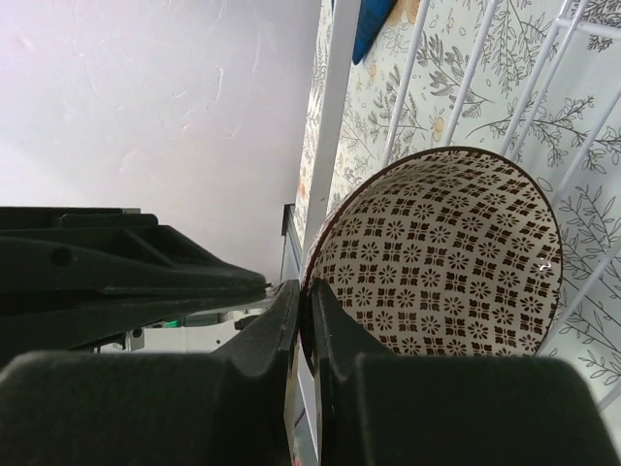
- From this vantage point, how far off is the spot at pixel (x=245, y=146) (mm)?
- 724 mm
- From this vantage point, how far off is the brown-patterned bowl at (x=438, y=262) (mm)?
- 186 mm
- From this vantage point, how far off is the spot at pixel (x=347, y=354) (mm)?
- 75 mm
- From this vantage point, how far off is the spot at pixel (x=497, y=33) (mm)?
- 219 mm
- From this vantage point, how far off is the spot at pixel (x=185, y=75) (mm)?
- 613 mm
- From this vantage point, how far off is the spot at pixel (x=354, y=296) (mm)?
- 174 mm
